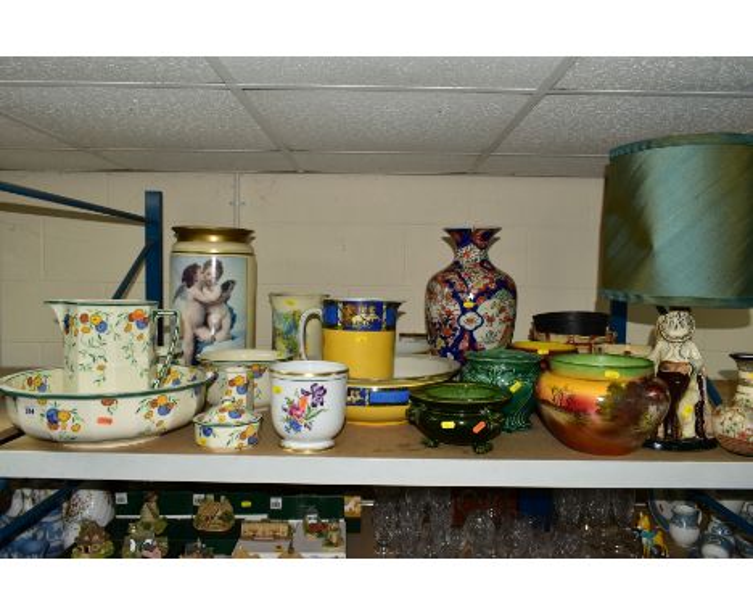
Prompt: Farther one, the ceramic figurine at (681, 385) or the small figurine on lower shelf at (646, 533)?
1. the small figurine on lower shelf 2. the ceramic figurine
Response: 1

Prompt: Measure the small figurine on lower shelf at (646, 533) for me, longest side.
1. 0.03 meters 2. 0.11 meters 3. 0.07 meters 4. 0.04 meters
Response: 2

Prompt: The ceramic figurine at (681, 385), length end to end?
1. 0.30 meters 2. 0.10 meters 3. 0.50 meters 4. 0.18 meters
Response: 1

